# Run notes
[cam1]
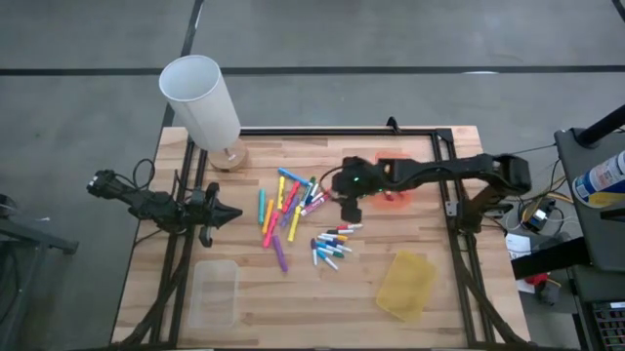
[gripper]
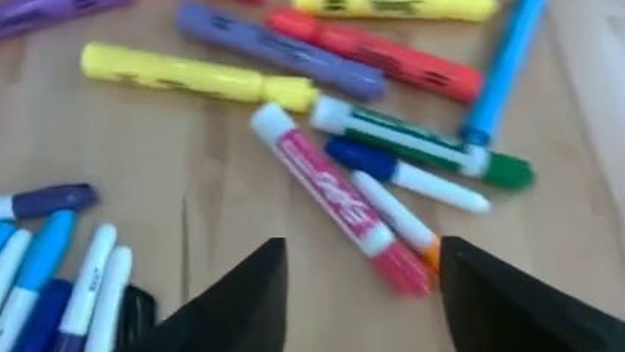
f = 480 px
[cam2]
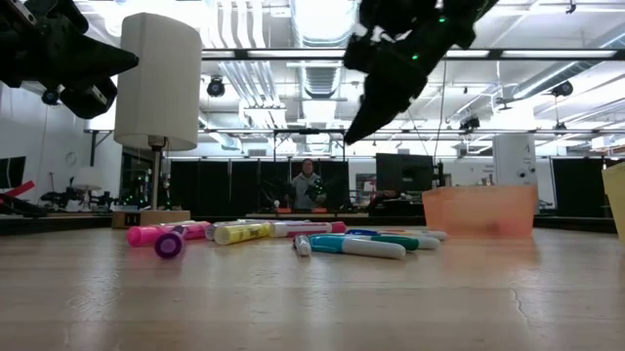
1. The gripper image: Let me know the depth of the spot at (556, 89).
28 centimeters
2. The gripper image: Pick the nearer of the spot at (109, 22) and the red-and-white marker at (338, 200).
the red-and-white marker at (338, 200)
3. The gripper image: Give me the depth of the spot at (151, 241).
23 centimeters
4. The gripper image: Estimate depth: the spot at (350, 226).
23 centimeters
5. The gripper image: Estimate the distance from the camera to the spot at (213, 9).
27 centimeters
